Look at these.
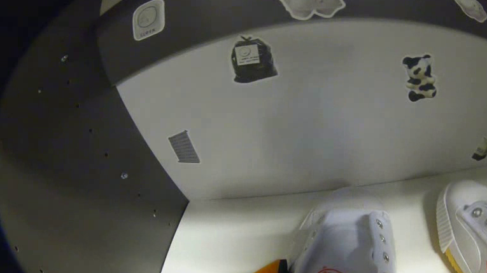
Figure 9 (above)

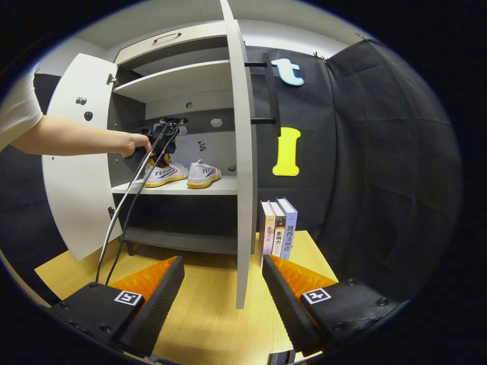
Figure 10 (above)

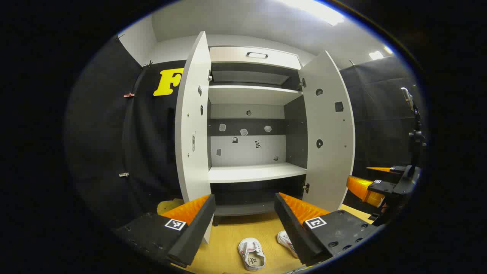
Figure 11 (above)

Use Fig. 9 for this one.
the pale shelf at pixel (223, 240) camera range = 20.2 centimeters.
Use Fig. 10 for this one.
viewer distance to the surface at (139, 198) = 62.5 centimeters.
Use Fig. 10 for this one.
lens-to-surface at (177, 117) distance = 64.4 centimeters.
